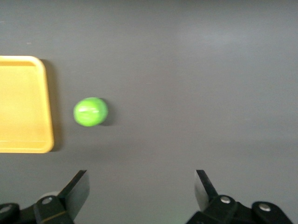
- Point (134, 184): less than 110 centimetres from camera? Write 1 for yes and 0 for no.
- 1
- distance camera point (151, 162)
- Its depth is about 53.4 centimetres.
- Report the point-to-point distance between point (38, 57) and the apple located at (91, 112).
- About 22.5 centimetres apart.
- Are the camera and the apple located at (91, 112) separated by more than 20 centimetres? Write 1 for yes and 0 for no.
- 1
